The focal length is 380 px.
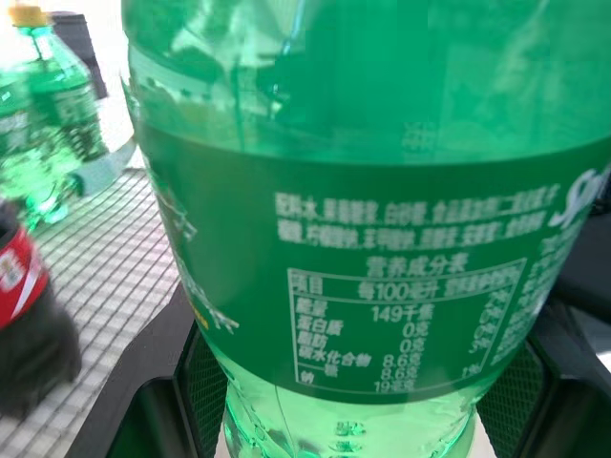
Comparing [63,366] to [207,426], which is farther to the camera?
[63,366]

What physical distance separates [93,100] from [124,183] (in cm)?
8.6

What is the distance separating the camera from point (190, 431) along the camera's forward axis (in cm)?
6.5

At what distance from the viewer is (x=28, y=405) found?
0.195 m

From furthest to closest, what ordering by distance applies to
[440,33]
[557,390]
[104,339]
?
[104,339]
[557,390]
[440,33]

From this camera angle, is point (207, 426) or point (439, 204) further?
point (207, 426)

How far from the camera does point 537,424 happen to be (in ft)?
0.202

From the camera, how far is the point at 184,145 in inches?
1.77

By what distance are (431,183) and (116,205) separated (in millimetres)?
380

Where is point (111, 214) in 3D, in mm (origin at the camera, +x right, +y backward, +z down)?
(-181, -354, -16)

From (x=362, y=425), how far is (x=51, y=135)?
1.183 ft

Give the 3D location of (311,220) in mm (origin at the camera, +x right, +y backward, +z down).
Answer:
(1, -44, -1)

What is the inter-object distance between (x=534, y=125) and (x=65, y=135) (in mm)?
383

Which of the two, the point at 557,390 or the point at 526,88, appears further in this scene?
the point at 557,390

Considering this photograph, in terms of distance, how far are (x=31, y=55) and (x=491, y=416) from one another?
0.390m

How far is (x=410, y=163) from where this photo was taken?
0.039 metres

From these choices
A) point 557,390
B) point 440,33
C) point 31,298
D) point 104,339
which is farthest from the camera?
point 104,339

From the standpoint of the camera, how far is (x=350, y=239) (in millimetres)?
44

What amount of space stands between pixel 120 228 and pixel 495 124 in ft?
1.150

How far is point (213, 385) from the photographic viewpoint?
70 millimetres

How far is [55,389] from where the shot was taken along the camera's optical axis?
0.214m

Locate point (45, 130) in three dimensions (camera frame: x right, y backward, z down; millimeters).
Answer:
(-216, -313, -84)

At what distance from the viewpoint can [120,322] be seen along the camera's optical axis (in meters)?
0.255
